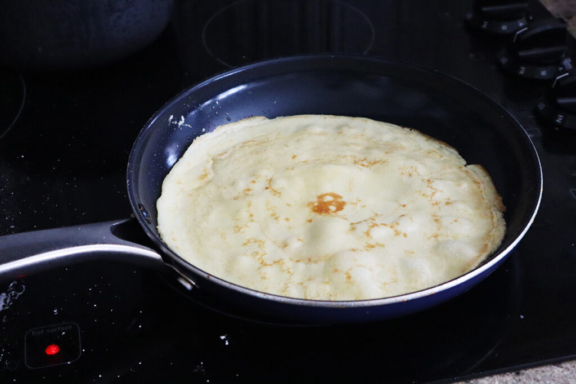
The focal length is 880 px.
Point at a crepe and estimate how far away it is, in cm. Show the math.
Position in the image: (327, 207)
Edges: (160, 198), (503, 218)
Size in the image = √((503 − 160)² + (218 − 198)²) = 344 px
Real size ≈ 22.9 cm
Depth = focal length × real size / size in the image = 880 × 22.9 / 344 = 58.6 cm
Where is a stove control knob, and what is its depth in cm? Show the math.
Position in the image: (538, 50)
Edges: (503, 67), (567, 35)
Size in the image = √((567 − 503)² + (67 − 35)²) = 72 px
Real size ≈ 5.8 cm
Depth = focal length × real size / size in the image = 880 × 5.8 / 72 = 70.9 cm
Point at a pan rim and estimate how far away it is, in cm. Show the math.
Position in the image: (334, 304)
Edges: (126, 177), (541, 197)
Size in the image = √((541 − 126)² + (197 − 177)²) = 415 px
Real size ≈ 24.3 cm
Depth = focal length × real size / size in the image = 880 × 24.3 / 415 = 51.5 cm
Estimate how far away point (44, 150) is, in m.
0.672
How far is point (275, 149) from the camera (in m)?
0.637
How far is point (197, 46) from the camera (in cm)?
78.6
